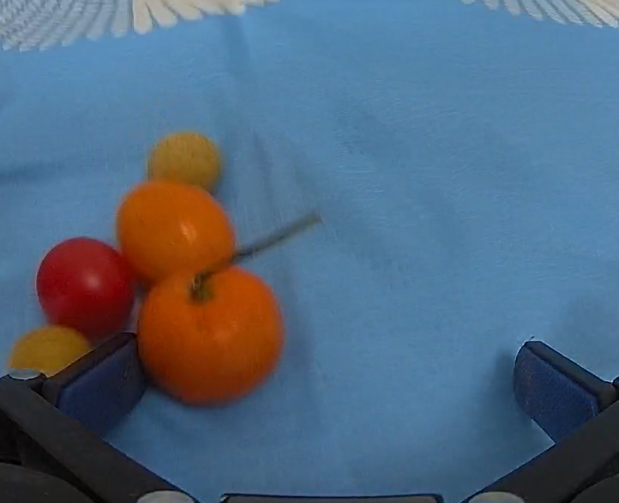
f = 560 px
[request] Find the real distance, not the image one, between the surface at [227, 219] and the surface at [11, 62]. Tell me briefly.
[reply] 18.7 cm or so.
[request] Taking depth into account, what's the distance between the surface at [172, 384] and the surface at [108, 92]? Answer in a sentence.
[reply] I'd say 15.8 cm.
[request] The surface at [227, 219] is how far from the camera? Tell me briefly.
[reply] Depth: 16.6 cm.
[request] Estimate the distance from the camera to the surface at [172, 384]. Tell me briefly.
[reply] About 13.3 cm.
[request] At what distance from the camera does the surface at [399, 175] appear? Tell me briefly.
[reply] Close to 19.8 cm.
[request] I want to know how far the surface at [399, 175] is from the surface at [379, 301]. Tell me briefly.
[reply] approx 5.7 cm
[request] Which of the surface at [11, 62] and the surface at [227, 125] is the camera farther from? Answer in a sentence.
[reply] The more distant is the surface at [11, 62].
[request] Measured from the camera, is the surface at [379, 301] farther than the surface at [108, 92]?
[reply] no
